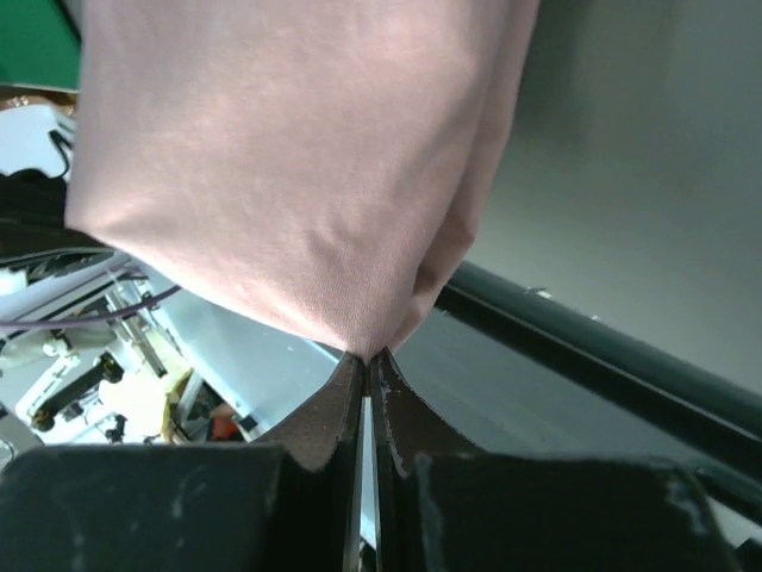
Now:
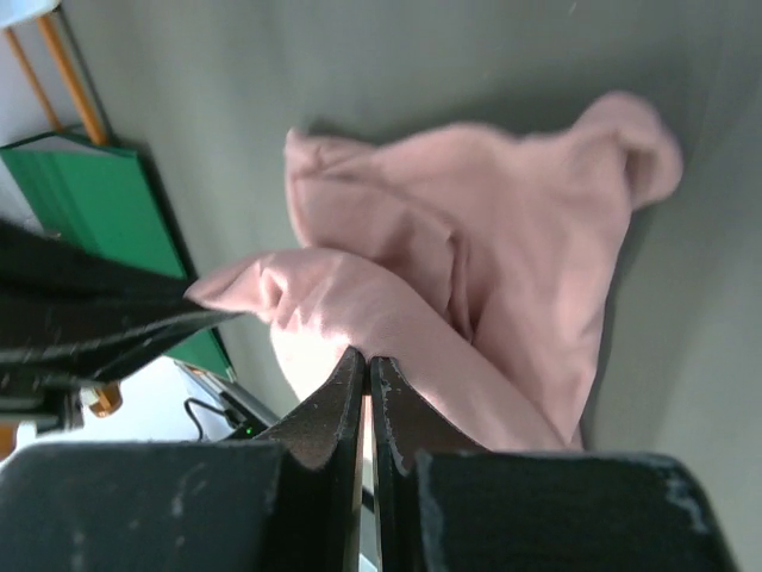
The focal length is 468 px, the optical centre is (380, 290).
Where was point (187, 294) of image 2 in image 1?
moved
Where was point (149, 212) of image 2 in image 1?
out of view
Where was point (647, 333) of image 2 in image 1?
out of view
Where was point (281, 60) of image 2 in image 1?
out of view
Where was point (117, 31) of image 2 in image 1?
out of view
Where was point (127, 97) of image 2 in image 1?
out of view
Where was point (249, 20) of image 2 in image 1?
out of view
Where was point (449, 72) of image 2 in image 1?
out of view
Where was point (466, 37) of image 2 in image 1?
out of view
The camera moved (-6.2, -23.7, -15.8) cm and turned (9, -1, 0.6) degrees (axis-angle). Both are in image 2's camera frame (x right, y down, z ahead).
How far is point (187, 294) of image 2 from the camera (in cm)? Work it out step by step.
In image 1: it moved, so can't triangulate
Estimated depth ≈ 21.5 cm
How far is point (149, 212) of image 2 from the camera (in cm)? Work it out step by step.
In image 1: out of view, so can't triangulate
Estimated depth ≈ 49.7 cm
